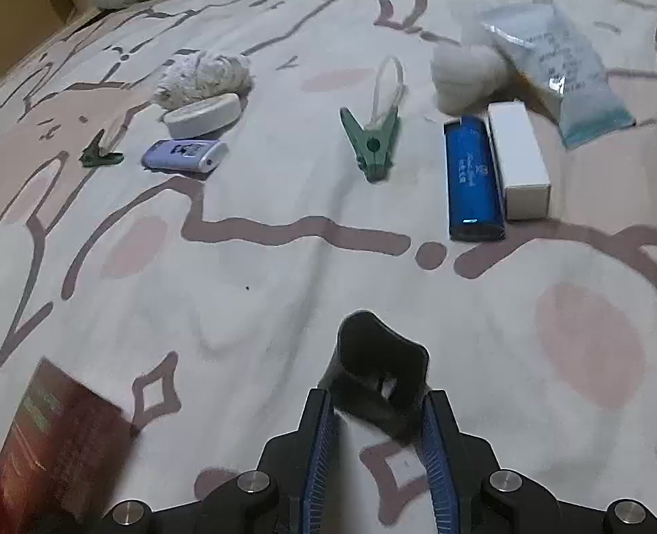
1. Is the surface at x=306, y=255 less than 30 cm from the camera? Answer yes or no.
yes
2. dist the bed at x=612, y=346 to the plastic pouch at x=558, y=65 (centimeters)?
15.5 cm
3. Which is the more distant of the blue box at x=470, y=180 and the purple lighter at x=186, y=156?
the purple lighter
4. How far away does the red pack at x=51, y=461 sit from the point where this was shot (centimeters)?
10.4 cm
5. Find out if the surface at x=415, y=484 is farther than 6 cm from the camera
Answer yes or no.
yes
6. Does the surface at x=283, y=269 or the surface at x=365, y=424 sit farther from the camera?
the surface at x=283, y=269
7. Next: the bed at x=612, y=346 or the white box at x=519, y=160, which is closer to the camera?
the bed
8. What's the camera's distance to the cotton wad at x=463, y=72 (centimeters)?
20.1 cm
